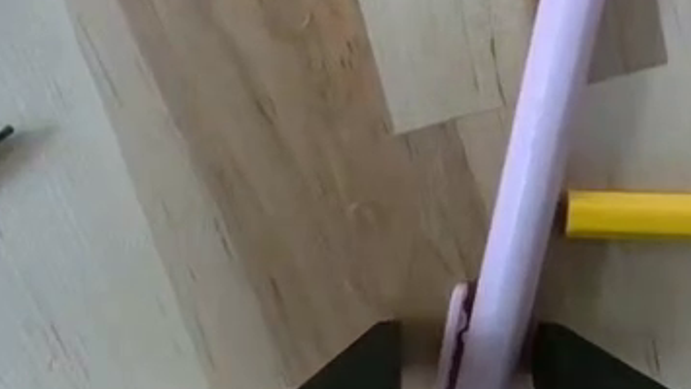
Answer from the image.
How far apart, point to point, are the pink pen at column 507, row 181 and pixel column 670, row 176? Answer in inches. 1.1 in.
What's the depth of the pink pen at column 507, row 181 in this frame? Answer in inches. 3.8 in.
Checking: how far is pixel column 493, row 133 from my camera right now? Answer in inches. 4.0 in.
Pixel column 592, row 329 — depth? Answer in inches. 4.1 in.
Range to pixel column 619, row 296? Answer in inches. 4.0 in.
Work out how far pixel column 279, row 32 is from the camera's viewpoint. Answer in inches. 4.0 in.
